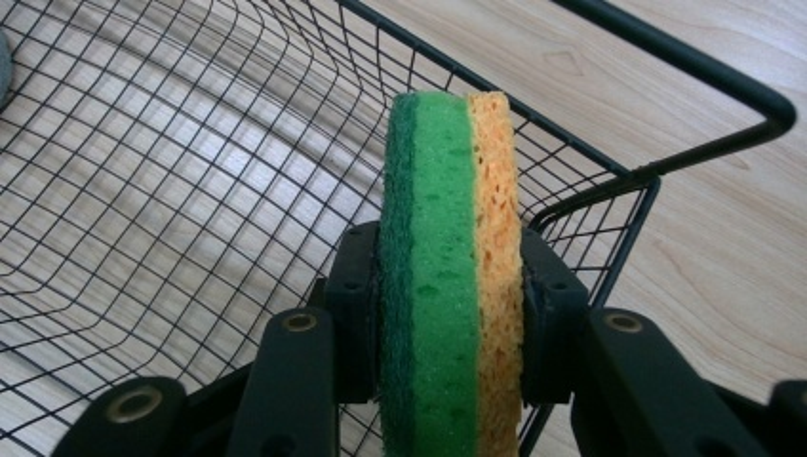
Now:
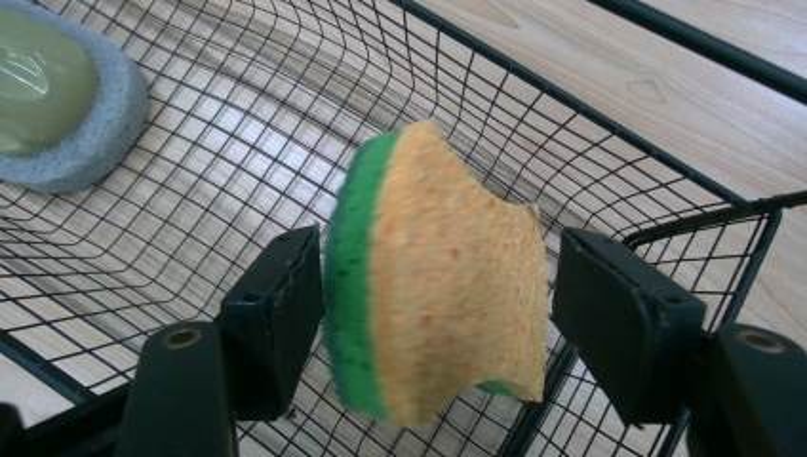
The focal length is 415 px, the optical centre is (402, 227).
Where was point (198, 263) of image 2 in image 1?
[73, 249]
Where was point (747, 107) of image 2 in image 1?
[662, 81]
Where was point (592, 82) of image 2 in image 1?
[508, 53]
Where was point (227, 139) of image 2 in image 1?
[108, 112]
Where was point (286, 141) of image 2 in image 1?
[175, 114]
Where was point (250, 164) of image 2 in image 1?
[134, 139]
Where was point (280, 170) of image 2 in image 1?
[168, 146]
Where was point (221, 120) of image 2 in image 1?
[101, 91]
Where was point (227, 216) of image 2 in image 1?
[107, 196]
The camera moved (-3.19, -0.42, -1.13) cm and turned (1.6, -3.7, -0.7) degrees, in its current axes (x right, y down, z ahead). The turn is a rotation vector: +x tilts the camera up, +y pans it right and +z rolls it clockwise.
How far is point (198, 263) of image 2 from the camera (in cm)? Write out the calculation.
Same point in image 1: (73, 249)
Lens distortion: small
Corrected for the turn = (73, 249) rotated by (-1.6, 3.7, 0.7) degrees = (114, 256)
Shift in x = 114 - 198 = -84 px
Pixels from centre = 114 - 402 = -288 px
Depth = (focal length * move right - pixels from centre * move ahead) / shift = (415 * (-3.19) - (-288) * (-1.13)) / (-84) = (-1323.85 - 325.44) / (-84) = -1649.29 / (-84) = 19.6 cm
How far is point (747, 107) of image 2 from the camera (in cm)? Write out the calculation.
Same point in image 1: (662, 81)
Lens distortion: small
Corrected for the turn = (662, 81) rotated by (-1.6, 3.7, 0.7) degrees = (700, 91)
Shift in x = 700 - 747 = -47 px
Pixels from centre = 700 - 402 = 298 px
Depth = (focal length * move right - pixels from centre * move ahead) / shift = (415 * (-3.19) - 298 * (-1.13)) / (-47) = (-1323.85 - (-336.74)) / (-47) = -987.11 / (-47) = 21.0 cm
